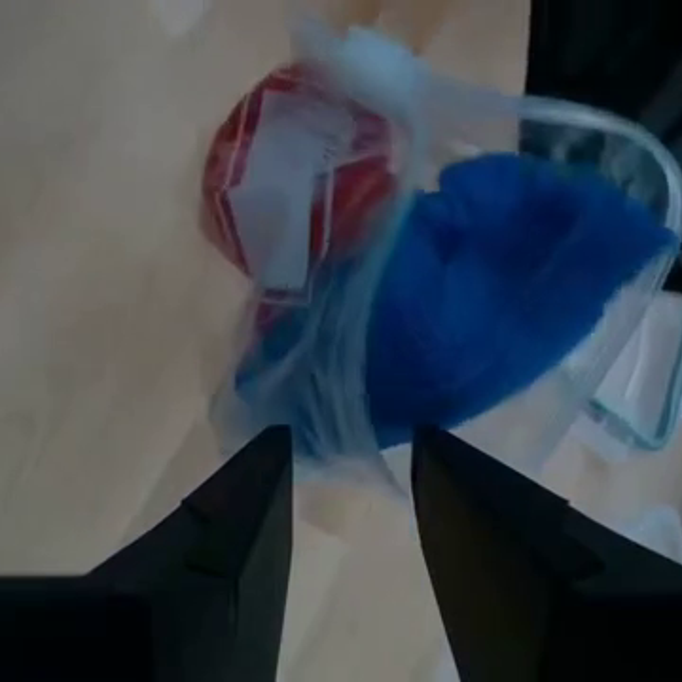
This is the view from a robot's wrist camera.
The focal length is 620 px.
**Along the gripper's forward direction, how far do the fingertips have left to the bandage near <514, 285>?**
Roughly 1.1 cm.

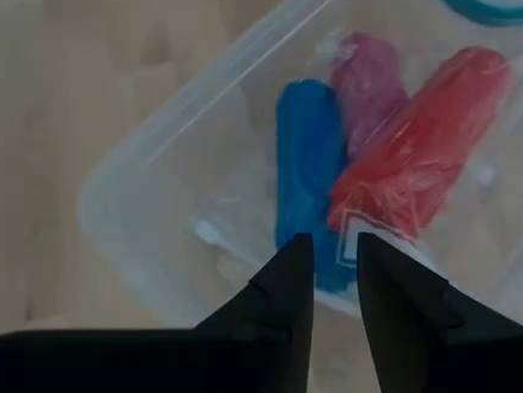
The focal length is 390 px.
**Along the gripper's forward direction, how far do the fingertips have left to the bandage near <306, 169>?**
Roughly 8.2 cm.

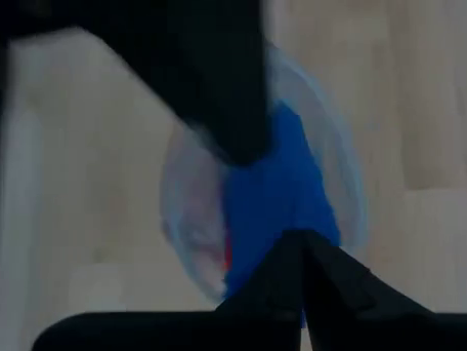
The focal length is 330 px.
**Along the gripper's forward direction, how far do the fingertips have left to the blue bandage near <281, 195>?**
Roughly 0.7 cm.

